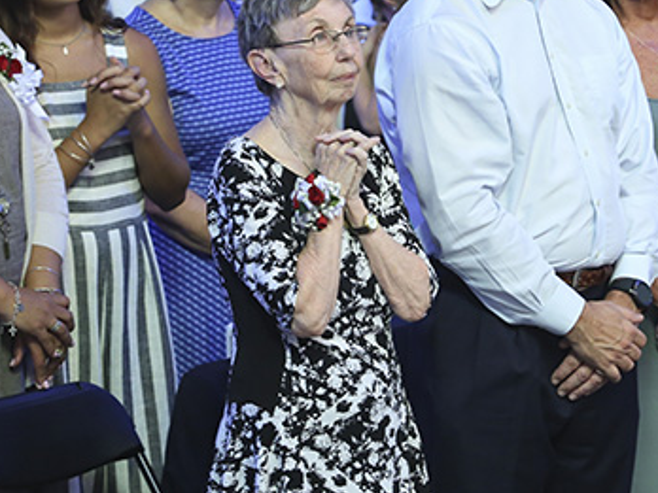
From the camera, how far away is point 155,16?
9.71 meters

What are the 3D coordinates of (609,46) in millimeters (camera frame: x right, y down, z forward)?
(609, -434, 8214)

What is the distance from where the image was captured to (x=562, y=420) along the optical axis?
312 inches

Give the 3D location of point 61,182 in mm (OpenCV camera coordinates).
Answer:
(-597, -144, 8492)

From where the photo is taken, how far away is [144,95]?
28.7 ft

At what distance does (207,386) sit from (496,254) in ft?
3.04

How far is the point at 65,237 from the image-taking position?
8.50m

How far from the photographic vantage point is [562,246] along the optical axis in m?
7.90

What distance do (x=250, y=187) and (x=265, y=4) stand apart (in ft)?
1.60

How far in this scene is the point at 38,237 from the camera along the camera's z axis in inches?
330

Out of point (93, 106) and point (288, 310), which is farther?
point (93, 106)

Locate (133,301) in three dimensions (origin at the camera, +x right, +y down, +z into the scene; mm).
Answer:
(-461, 129, 8956)

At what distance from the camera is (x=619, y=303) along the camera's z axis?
7.99 metres

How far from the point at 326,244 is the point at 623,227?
116 cm

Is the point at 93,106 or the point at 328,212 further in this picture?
the point at 93,106

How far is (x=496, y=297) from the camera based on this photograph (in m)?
7.75

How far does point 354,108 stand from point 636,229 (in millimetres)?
2622

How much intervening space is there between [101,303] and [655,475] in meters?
1.38

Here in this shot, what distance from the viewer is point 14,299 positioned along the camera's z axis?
801 centimetres

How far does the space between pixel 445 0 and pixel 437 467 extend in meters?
1.00
